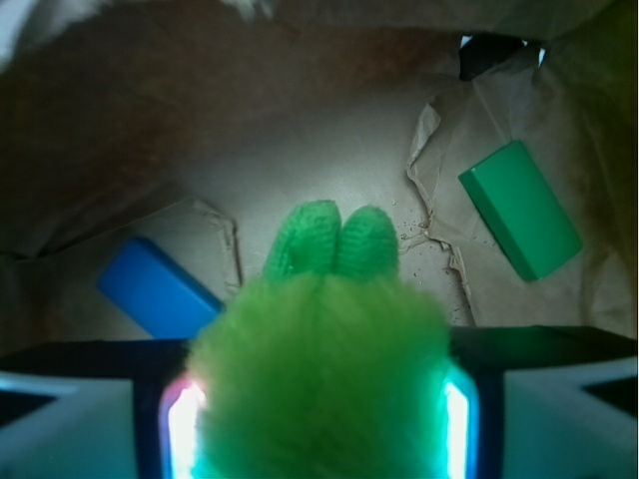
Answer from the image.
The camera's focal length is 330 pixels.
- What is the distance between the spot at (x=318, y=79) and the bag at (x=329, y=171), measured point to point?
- 4.7 cm.
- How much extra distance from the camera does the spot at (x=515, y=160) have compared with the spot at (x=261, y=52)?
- 2.3 cm.
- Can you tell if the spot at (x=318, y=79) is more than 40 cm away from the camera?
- Nope.
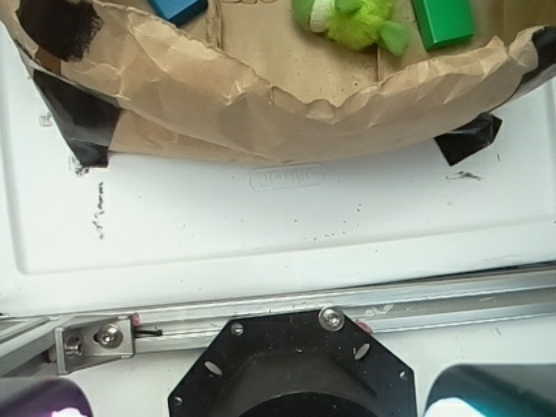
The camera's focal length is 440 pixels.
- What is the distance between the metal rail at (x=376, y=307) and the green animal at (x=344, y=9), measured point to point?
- 18.9 cm.
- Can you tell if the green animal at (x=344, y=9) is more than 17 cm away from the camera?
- Yep.
